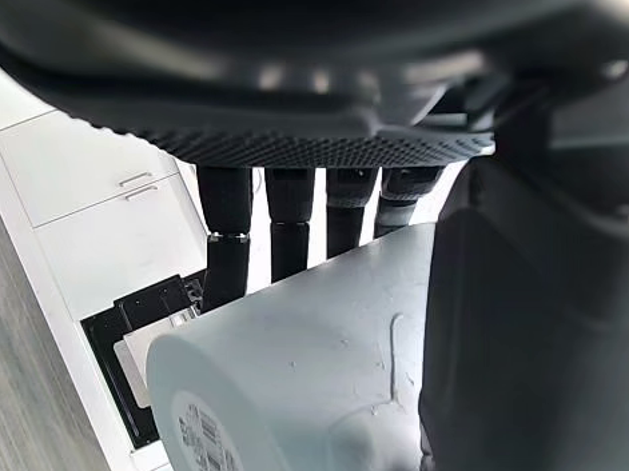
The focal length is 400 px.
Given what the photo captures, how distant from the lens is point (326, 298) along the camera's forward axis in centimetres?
9.1

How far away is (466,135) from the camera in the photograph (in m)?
0.059

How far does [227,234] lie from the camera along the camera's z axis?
13.0 cm

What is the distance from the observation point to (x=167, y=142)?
70 millimetres

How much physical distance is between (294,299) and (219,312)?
0.017m

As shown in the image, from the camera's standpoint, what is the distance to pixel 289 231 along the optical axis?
0.452 feet

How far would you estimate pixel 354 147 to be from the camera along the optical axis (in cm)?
7.1

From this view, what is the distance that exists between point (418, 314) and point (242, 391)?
45 mm

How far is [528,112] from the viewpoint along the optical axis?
0.049m

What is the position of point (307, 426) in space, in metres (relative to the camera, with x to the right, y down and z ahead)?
(-0.001, 0.034, 0.067)

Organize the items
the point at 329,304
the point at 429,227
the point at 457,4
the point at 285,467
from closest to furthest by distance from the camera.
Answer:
1. the point at 457,4
2. the point at 285,467
3. the point at 329,304
4. the point at 429,227

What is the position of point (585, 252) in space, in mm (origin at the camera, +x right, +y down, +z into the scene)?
(29, 2, 43)

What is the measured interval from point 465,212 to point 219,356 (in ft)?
0.167

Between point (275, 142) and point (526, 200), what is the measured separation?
0.042m

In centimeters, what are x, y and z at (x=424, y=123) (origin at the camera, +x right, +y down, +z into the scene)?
(1.5, -1.5, 5.6)

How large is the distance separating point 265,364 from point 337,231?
7.4cm

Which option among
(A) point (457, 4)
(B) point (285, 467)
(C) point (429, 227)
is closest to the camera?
(A) point (457, 4)

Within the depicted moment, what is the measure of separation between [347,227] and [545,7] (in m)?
0.100

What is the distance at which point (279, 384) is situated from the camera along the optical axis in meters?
0.071

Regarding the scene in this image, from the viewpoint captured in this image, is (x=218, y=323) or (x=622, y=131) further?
(x=218, y=323)

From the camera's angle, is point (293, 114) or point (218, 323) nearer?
point (293, 114)

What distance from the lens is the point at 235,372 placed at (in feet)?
0.235

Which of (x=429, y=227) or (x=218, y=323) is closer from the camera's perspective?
(x=218, y=323)
